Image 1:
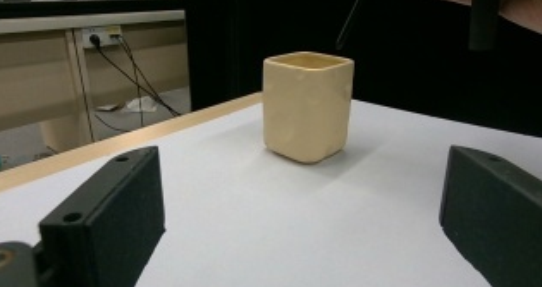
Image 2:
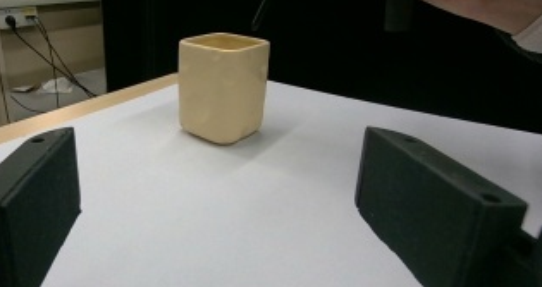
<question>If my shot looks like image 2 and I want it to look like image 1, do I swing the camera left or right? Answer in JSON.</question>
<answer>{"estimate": "left"}</answer>
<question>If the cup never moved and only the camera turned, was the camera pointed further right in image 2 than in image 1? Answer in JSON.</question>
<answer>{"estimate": "yes"}</answer>
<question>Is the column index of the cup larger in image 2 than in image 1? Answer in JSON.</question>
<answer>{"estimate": "no"}</answer>
